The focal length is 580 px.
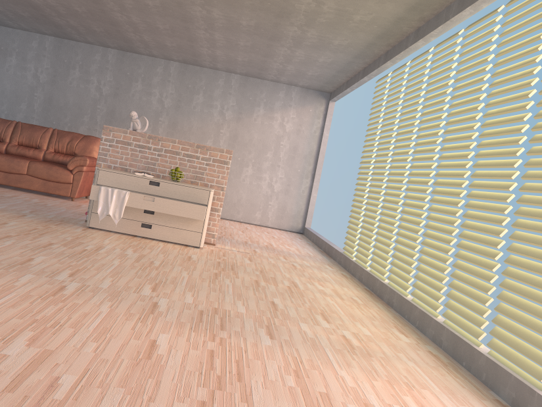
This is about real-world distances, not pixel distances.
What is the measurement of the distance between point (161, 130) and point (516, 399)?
8.00 metres

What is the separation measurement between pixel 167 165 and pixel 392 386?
13.6ft

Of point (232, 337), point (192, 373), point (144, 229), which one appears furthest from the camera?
point (144, 229)

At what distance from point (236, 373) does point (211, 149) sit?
408 cm

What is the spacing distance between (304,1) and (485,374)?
11.8 feet

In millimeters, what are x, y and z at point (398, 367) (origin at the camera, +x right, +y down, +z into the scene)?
(655, 844, 3024)

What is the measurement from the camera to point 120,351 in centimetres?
244

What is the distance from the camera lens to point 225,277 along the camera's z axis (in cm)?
458

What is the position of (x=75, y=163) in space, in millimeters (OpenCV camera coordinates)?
(-2712, -557, 8036)

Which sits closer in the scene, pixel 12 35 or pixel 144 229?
pixel 144 229

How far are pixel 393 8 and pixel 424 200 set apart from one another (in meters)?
1.75

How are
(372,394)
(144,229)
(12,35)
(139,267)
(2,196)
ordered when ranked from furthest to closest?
(12,35) → (2,196) → (144,229) → (139,267) → (372,394)

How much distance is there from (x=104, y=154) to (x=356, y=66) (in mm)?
3407

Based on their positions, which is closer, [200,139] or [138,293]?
[138,293]

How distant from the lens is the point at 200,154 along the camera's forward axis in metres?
6.28

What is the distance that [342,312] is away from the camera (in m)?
4.14

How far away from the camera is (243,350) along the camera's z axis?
280cm

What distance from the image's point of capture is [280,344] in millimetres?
3011

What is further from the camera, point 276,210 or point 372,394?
point 276,210

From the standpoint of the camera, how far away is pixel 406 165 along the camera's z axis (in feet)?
16.9

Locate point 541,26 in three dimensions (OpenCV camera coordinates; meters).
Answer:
(1.47, -0.96, 3.18)

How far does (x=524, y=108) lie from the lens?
10.5 feet

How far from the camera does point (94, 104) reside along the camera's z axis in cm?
972
